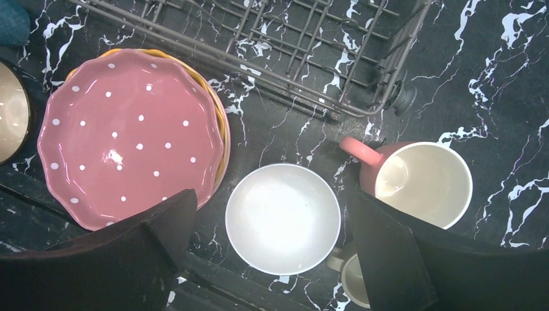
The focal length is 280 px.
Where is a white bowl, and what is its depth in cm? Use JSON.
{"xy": [283, 214], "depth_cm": 28.8}
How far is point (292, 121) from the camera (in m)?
0.342
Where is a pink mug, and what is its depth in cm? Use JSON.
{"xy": [414, 172], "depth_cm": 32.0}
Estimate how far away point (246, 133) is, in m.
0.346
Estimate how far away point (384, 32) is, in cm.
32.6
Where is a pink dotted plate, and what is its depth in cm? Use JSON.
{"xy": [130, 142], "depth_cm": 30.3}
